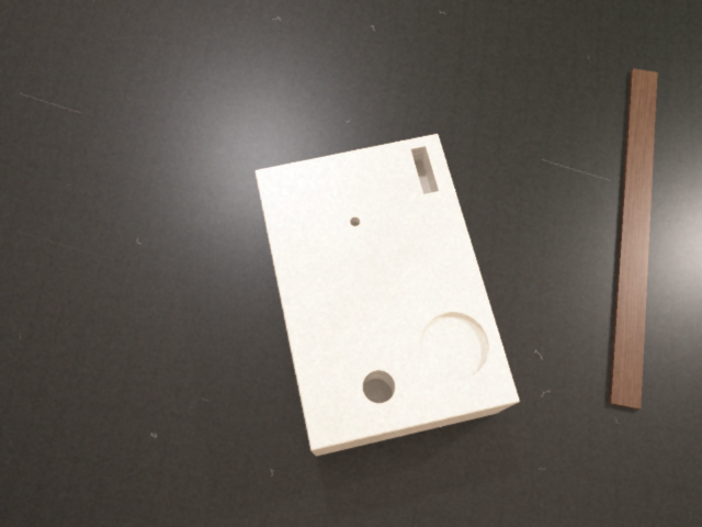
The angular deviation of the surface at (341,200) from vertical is 90°.
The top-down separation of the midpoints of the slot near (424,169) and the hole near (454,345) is 3.2 inches.
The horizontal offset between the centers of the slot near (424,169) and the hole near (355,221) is 1.6 inches.
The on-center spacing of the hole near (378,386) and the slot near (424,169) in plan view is 4.0 inches.
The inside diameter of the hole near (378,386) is 0.5 inches.
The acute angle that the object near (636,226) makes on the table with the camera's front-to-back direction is 10°.
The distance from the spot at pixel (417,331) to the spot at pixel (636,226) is 5.6 inches.
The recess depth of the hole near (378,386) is 0.9 inches.
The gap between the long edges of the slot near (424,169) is 0.3 inches.
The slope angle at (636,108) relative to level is 1°.
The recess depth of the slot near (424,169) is 0.6 inches.
